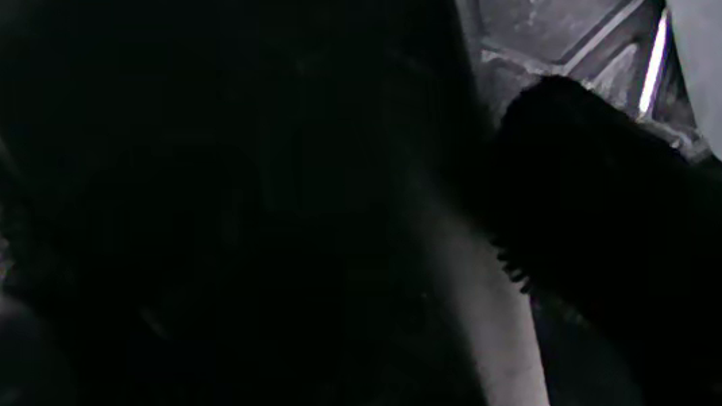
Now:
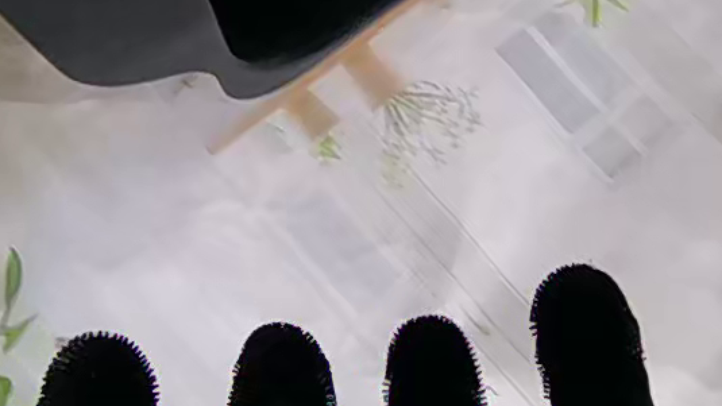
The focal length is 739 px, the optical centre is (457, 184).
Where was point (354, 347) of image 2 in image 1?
out of view
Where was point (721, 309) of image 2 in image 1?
out of view
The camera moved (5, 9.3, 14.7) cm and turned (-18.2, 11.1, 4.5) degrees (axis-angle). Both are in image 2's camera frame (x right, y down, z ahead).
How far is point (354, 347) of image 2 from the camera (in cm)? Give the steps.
In image 1: out of view, so can't triangulate
Depth by eye ≈ 52.5 cm
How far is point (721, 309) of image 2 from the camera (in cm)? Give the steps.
In image 1: out of view, so can't triangulate
Depth by eye ≈ 56.0 cm
